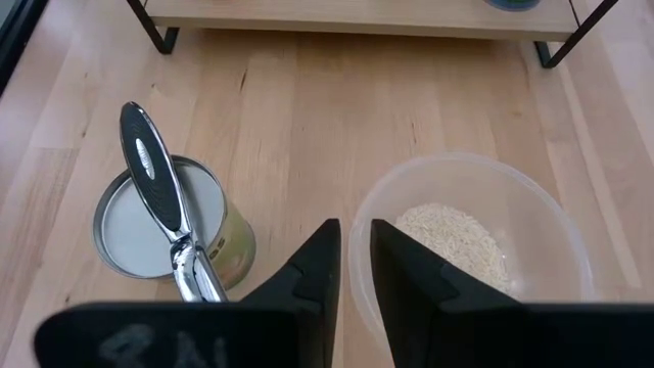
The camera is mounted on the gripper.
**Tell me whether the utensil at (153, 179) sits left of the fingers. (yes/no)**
yes

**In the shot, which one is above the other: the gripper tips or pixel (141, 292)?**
The gripper tips appear above pixel (141, 292) in the shot.

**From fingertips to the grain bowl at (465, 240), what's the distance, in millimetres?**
Looks like 176 mm.

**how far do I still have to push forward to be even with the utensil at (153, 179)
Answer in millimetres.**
59 mm.

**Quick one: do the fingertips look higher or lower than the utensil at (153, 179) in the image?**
The fingertips are lower in the image.

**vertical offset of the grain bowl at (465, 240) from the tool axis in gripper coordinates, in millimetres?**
Move the gripper 75 mm down.

